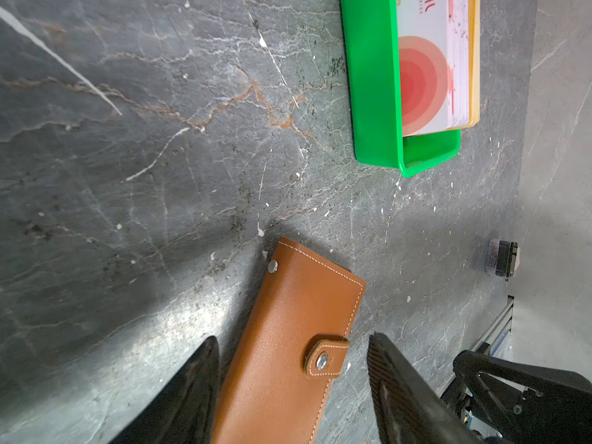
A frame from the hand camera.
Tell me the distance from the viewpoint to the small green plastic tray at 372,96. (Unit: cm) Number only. 15.1
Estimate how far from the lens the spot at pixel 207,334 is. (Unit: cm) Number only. 12.9
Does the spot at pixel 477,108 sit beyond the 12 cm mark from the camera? yes
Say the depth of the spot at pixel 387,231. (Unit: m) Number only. 0.221
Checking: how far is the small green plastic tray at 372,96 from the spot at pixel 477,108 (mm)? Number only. 93
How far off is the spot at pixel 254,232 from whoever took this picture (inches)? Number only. 5.4
